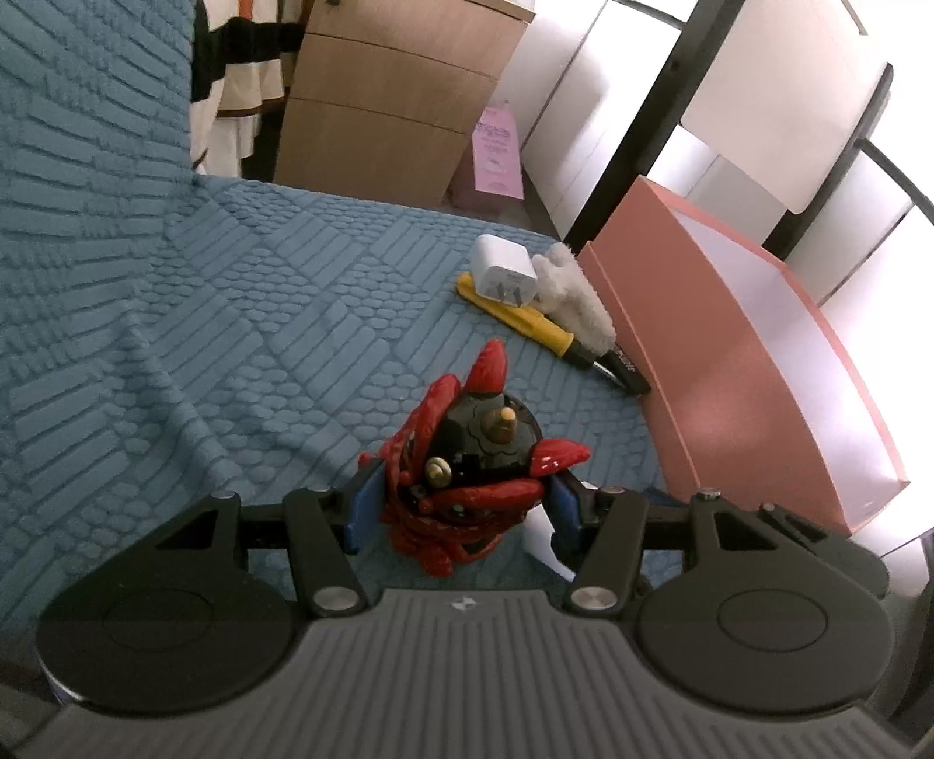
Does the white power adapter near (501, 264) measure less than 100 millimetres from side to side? yes
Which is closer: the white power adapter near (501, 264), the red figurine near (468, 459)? the red figurine
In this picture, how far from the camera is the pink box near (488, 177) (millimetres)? around 1104 millimetres
